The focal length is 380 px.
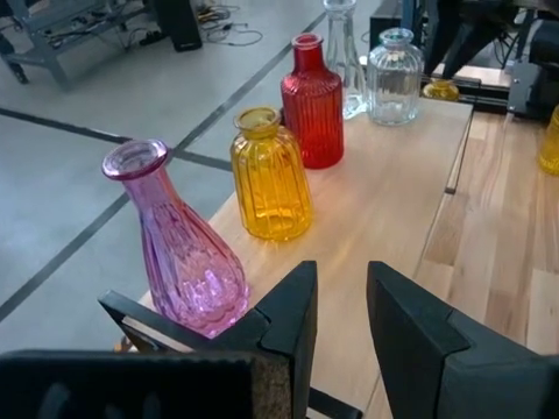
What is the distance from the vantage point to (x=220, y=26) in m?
3.963

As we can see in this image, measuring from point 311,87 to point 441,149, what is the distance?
0.534ft

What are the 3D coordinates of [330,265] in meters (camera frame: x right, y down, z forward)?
(0.042, 0.047, 0.310)

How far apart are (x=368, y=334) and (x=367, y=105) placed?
0.293 m

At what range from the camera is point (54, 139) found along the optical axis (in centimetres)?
269.4

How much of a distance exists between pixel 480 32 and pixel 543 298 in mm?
302

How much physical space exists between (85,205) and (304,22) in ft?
9.079

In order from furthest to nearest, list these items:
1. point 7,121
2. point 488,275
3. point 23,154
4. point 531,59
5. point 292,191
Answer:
point 7,121 → point 23,154 → point 531,59 → point 488,275 → point 292,191

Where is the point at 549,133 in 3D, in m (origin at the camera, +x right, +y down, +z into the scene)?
(0.405, -0.115, 0.530)

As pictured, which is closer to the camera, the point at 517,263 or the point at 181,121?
the point at 517,263

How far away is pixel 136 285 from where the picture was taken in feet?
5.361

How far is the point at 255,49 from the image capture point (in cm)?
339.0

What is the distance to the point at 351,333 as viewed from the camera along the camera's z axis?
0.871 feet

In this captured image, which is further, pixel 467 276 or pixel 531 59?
pixel 531 59

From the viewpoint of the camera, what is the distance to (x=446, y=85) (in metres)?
0.620

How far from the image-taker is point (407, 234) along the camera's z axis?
12.65 inches

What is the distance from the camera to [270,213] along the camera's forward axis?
0.318 meters
